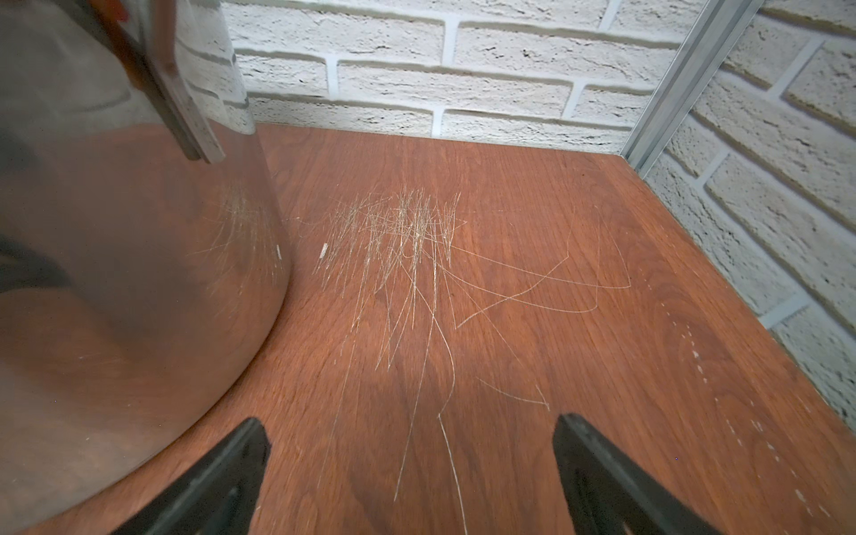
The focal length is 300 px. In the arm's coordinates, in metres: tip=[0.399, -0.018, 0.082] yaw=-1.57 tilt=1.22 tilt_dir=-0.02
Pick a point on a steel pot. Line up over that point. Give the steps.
Steel pot: pixel (116, 255)
Going straight down, the gripper lands at: (410, 480)
Gap right in the picture ≈ -0.100 m
Gap up in the picture ≈ 0.038 m
Picture right, in the arm's axes = (cos(yaw), sin(yaw)) = (cos(-1.57), sin(-1.57)) = (0.001, -1.000)
Picture up, in the arm's axes = (-sin(yaw), cos(yaw)) = (1.000, 0.001)
Move = gap right × picture right + gap up × picture up = -0.100 × (0.001, -1.000) + 0.038 × (1.000, 0.001) = (0.038, 0.100) m
New position = tip + move = (0.399, -0.018) + (0.038, 0.100) = (0.437, 0.082) m
Length of the move = √(0.038² + 0.100²) = 0.107 m
Lined up before moving (within 0.02 m)? 0.107 ≥ 0.02, so no
